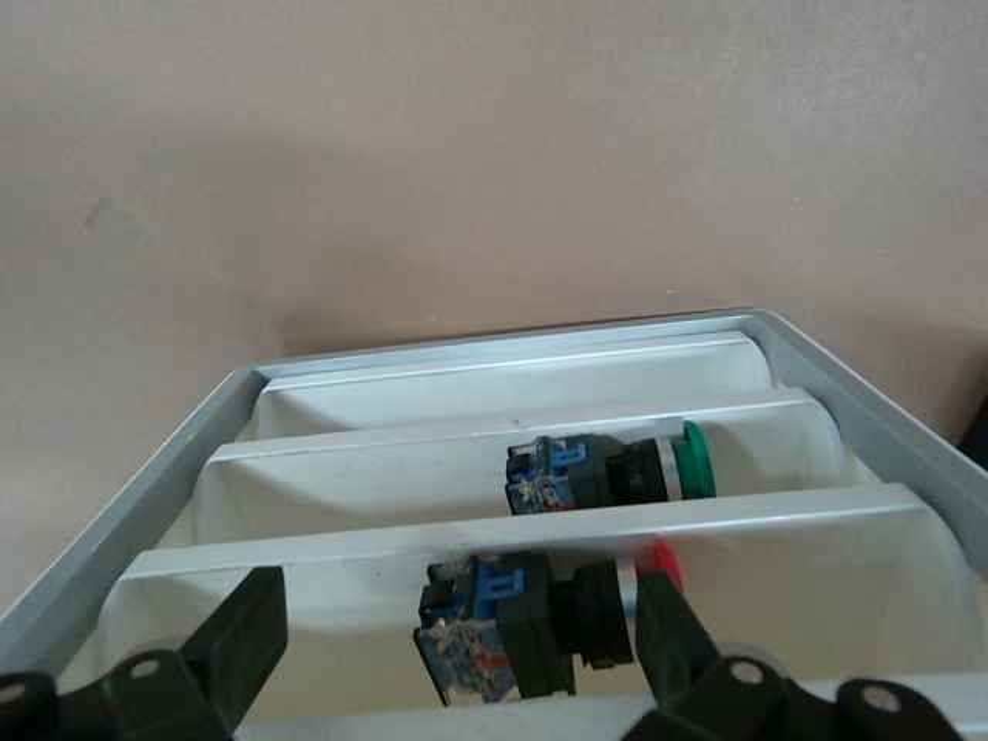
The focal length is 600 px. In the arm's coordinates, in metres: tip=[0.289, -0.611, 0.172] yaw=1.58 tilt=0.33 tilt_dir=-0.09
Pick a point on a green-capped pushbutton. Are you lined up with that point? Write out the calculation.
Green-capped pushbutton: at (610, 471)
Going straight down, the gripper lands at: (465, 565)
Offset right in the image ≈ 0.050 m
Offset up in the image ≈ -0.002 m
Image right, in the arm's axes = (cos(yaw), sin(yaw)) = (cos(1.58), sin(1.58)) = (-0.009, 1.000)
Image up, in the arm's axes = (-sin(yaw), cos(yaw)) = (-1.000, -0.009)
Move = offset right × image right + offset up × image up = 0.050 × (-0.009, 1.000) + (-0.002) × (-1.000, -0.009) = (0.002, 0.050) m
Target = tip + move = (0.289, -0.611) + (0.002, 0.050) = (0.291, -0.561) m
Distance to move = √(0.002² + 0.050²) = 0.050 m
Lined up (within 0.02 m)? 0.050 ≥ 0.02, so no
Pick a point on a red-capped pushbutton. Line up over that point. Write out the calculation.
Red-capped pushbutton: at (533, 625)
Going straight down, the gripper lands at: (465, 565)
Offset right in the image ≈ 0.020 m
Offset up in the image ≈ -0.007 m
Image right, in the arm's axes = (cos(yaw), sin(yaw)) = (cos(1.58), sin(1.58)) = (-0.009, 1.000)
Image up, in the arm's axes = (-sin(yaw), cos(yaw)) = (-1.000, -0.009)
Move = offset right × image right + offset up × image up = 0.020 × (-0.009, 1.000) + (-0.007) × (-1.000, -0.009) = (0.007, 0.020) m
Target = tip + move = (0.289, -0.611) + (0.007, 0.020) = (0.296, -0.591) m
Distance to move = √(0.007² + 0.020²) = 0.021 m
Lined up already (within 0.02 m)? 0.021 ≥ 0.02, so no
